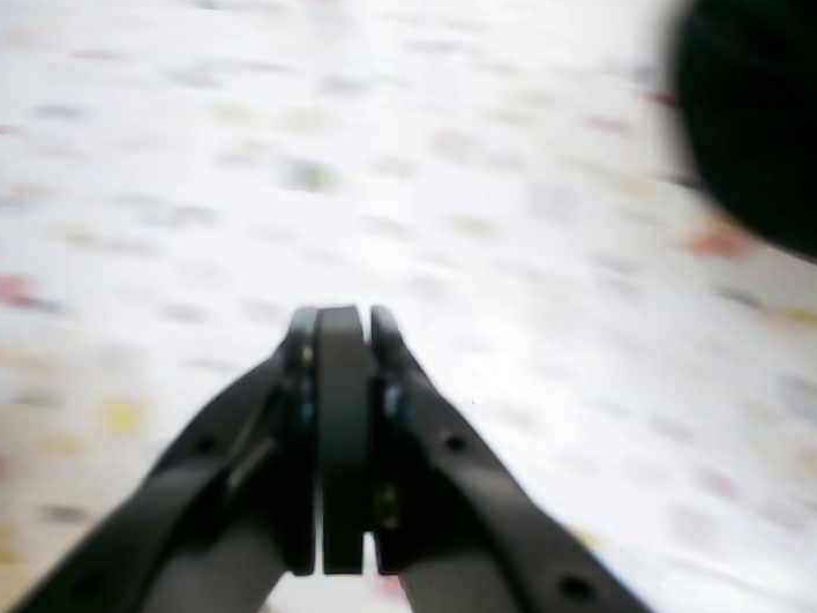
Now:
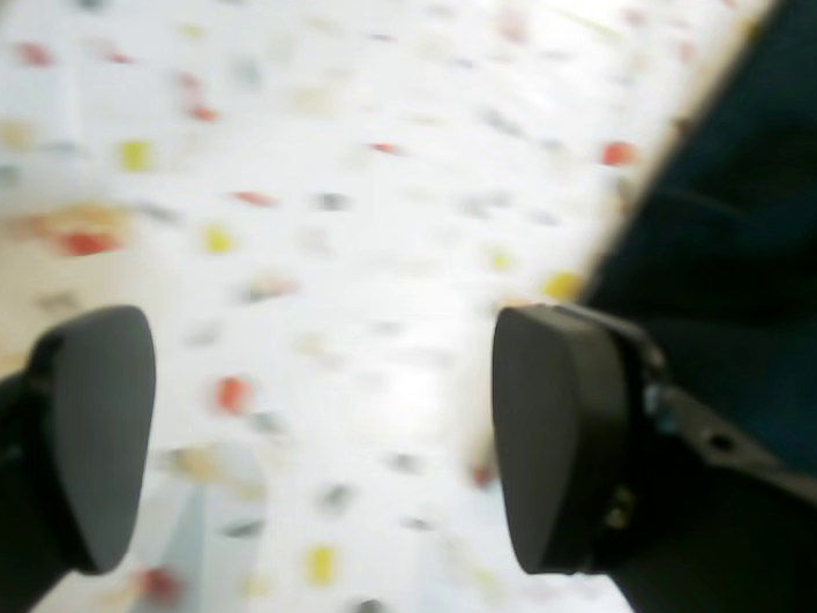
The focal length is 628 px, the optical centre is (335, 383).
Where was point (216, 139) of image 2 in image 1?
out of view
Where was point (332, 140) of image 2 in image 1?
[62, 50]
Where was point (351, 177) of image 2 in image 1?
[84, 74]
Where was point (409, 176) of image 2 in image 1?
[138, 57]
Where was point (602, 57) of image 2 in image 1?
out of view
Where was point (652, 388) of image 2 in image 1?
on the gripper
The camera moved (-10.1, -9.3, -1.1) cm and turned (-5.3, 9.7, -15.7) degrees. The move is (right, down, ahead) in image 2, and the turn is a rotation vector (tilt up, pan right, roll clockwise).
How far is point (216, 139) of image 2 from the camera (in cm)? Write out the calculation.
In image 1: out of view, so can't triangulate
Depth ~ 21.0 cm
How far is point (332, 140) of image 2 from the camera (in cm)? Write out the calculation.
In image 1: (62, 50)
Lens distortion: small
With the camera's turn undone = (62, 50) rotated by (5.3, -9.7, 15.7) degrees = (32, -149)
Shift in x = 32 - 332 = -300 px
Pixels from centre = 32 - 335 = -303 px
Depth = (focal length * move right - pixels from centre * move ahead) / shift = (628 * (-10.1) - (-303) * (-1.1)) / (-300) = (-6342.8 - 333.3) / (-300) = -6676.1 / (-300) = 22.3 cm
